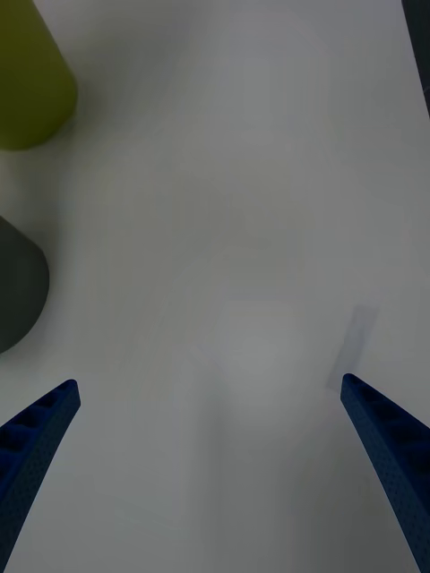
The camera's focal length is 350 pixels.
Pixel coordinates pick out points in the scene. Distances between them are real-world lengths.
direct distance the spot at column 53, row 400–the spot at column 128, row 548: 0.24 m
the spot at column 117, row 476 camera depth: 0.33 m
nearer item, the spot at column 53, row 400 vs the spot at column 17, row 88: the spot at column 53, row 400
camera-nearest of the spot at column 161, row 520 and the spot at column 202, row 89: the spot at column 161, row 520
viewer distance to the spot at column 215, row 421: 0.33 m
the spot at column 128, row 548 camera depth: 0.31 m
